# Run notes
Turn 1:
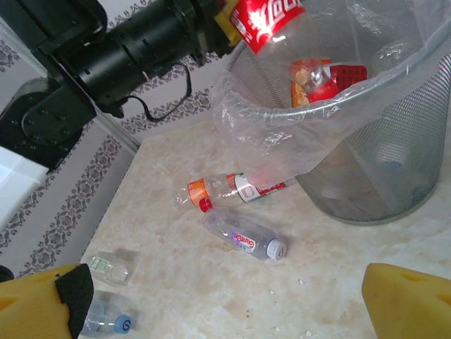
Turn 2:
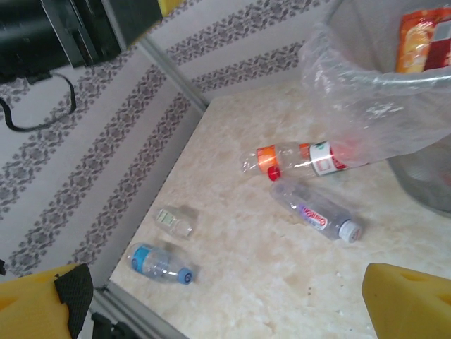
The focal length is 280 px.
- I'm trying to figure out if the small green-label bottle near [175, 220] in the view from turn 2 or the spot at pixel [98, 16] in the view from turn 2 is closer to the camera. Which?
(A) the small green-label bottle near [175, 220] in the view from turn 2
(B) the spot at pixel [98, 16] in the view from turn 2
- B
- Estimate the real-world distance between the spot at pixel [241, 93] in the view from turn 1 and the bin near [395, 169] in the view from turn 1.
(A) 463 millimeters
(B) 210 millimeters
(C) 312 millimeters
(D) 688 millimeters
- B
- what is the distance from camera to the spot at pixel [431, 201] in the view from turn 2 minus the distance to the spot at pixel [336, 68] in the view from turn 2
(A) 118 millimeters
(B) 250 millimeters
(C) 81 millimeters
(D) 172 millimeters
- A
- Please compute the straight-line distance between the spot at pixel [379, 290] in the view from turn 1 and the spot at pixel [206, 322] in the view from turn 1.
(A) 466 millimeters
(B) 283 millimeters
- A
